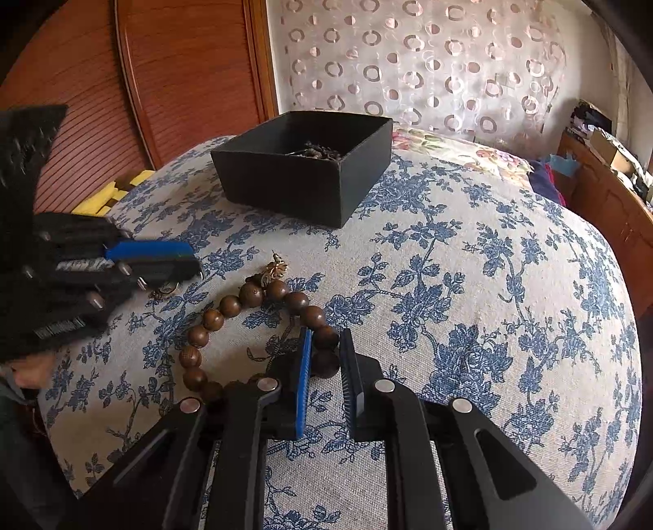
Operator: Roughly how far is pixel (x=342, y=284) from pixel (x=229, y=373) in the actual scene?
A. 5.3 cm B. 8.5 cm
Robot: B
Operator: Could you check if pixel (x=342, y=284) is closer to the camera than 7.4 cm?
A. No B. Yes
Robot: A
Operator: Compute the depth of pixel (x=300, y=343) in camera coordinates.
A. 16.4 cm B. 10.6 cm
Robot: B
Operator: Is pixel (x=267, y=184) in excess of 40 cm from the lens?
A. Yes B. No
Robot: B
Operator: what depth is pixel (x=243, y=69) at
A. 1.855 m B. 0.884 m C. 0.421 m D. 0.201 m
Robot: B
